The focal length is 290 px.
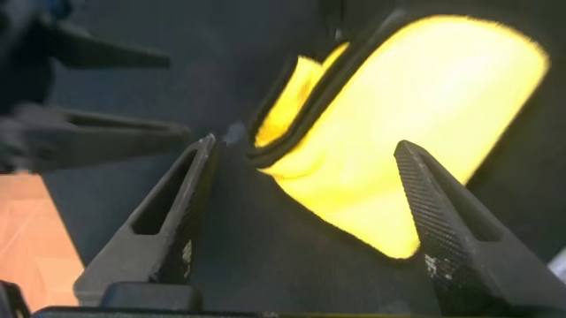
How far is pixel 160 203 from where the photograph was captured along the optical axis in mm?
87

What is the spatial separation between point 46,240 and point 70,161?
159.5cm

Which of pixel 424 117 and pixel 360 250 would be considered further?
pixel 360 250

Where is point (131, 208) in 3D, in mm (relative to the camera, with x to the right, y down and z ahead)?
(-160, 50, 305)

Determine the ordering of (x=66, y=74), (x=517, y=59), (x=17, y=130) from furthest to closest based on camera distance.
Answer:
1. (x=66, y=74)
2. (x=517, y=59)
3. (x=17, y=130)

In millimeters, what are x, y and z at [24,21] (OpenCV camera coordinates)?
(-136, -74, 150)

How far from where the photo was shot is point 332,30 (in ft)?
0.862

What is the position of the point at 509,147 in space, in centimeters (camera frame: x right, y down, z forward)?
(15.9, -1.1, 19.8)

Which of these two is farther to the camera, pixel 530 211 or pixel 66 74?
pixel 66 74

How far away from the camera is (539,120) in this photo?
7.71 inches

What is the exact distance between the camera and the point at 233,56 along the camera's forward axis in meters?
0.297

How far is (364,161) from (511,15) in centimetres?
16.9

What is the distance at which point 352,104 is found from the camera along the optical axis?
0.191m

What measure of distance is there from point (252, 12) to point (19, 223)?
5.709 ft

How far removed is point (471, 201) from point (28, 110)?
170mm

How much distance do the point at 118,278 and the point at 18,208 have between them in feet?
6.200

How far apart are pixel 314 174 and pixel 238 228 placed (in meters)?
0.106

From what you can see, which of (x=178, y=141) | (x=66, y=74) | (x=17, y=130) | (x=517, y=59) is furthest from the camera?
(x=66, y=74)

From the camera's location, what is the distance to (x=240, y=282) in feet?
0.808

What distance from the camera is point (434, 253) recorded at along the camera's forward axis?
9.3cm

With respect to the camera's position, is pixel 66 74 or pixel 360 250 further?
pixel 66 74

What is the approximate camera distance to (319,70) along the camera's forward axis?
8.26 inches

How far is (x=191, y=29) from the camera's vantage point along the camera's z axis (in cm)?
32.5
